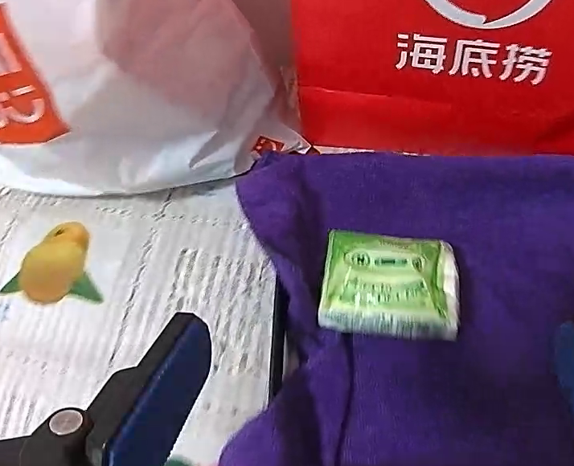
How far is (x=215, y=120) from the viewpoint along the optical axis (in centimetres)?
30.3

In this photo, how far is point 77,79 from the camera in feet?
0.74

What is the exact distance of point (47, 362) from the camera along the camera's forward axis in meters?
0.27

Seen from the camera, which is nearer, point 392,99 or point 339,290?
point 339,290

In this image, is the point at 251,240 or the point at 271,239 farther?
the point at 251,240

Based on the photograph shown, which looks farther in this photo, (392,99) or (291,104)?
(291,104)

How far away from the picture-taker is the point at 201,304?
292 millimetres

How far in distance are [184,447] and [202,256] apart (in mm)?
120

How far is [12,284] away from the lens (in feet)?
1.01

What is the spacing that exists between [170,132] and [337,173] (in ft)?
0.34

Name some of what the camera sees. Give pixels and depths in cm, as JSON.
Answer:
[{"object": "purple towel", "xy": [519, 400], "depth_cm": 23.4}]

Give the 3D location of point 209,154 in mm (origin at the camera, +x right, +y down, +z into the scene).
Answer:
(-51, -49, 315)

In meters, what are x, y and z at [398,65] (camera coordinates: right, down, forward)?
(0.067, -0.104, 0.288)

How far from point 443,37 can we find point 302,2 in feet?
0.28

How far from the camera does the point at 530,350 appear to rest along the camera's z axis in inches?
9.79

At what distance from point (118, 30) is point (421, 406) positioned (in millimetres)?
241

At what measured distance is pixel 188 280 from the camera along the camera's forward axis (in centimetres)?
30.2

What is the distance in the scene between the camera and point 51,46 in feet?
0.69
